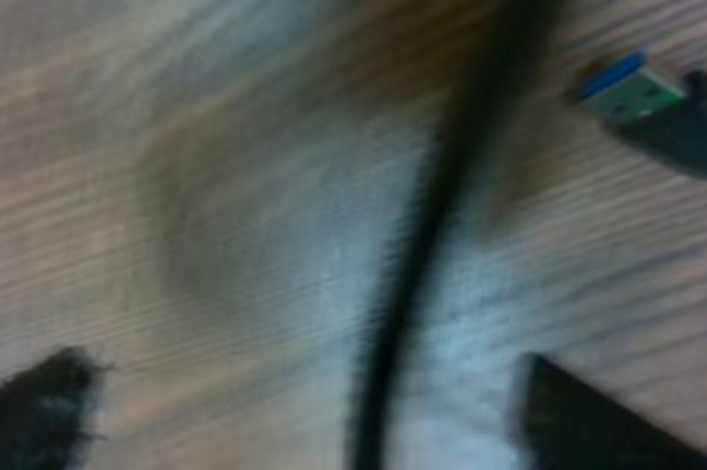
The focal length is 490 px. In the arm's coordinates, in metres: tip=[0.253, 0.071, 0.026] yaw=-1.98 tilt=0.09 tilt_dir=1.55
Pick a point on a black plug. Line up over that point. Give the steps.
Black plug: at (694, 124)
Going straight down, the gripper lands at: (324, 268)
Offset right in the image ≈ 0.073 m
Offset up in the image ≈ 0.044 m
Image right, in the arm's axes = (cos(yaw), sin(yaw)) = (cos(-1.98), sin(-1.98)) = (-0.398, -0.917)
Image up, in the arm's axes = (-sin(yaw), cos(yaw)) = (0.917, -0.398)
Move = offset right · image right + offset up · image up = 0.073 · (-0.398, -0.917) + 0.044 · (0.917, -0.398) = (0.011, -0.084) m
Goal = tip + move = (0.253, 0.071) + (0.011, -0.084) = (0.264, -0.013) m
Length of the move = √(0.011² + (-0.084)²) = 0.085 m
Already lined up (within 0.02 m)? 0.085 ≥ 0.02, so no
